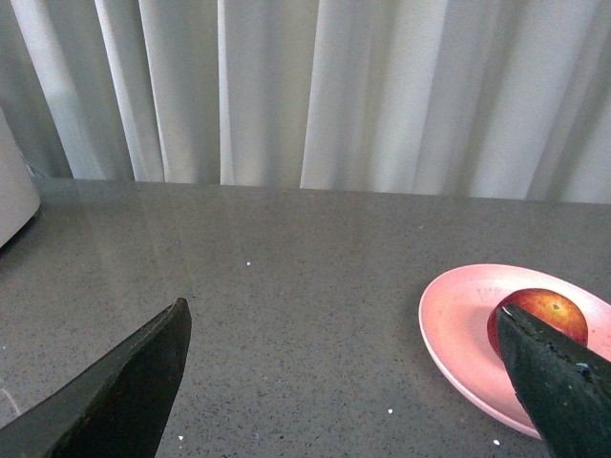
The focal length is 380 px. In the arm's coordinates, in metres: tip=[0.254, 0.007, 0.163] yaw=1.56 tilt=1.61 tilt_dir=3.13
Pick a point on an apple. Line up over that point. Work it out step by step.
Apple: pixel (555, 309)
Going straight down, the gripper lands: below the image
Gap right in the image ≈ 0.221 m
Gap up in the image ≈ 0.191 m
Image right, in the arm's axes = (cos(yaw), sin(yaw)) = (cos(1.56), sin(1.56)) = (0.011, 1.000)
Image up, in the arm's axes = (-sin(yaw), cos(yaw)) = (-1.000, 0.011)
Move = gap right * image right + gap up * image up = 0.221 * (0.011, 1.000) + 0.191 * (-1.000, 0.011) = (-0.189, 0.223) m
Target = tip + move = (0.254, 0.007) + (-0.189, 0.223) = (0.065, 0.230) m
Distance to move = sqrt((-0.189)^2 + 0.223^2) = 0.292 m
Lined up already (within 0.02 m)? 0.292 >= 0.02, so no
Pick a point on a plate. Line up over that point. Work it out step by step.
Plate: pixel (459, 300)
Going straight down, the gripper lands: below the image
Gap right in the image ≈ 0.182 m
Gap up in the image ≈ 0.286 m
Image right, in the arm's axes = (cos(yaw), sin(yaw)) = (cos(1.56), sin(1.56)) = (0.011, 1.000)
Image up, in the arm's axes = (-sin(yaw), cos(yaw)) = (-1.000, 0.011)
Move = gap right * image right + gap up * image up = 0.182 * (0.011, 1.000) + 0.286 * (-1.000, 0.011) = (-0.284, 0.185) m
Target = tip + move = (0.254, 0.007) + (-0.284, 0.185) = (-0.030, 0.192) m
Distance to move = sqrt((-0.284)^2 + 0.185^2) = 0.339 m
Lined up already (within 0.02 m)? 0.339 >= 0.02, so no
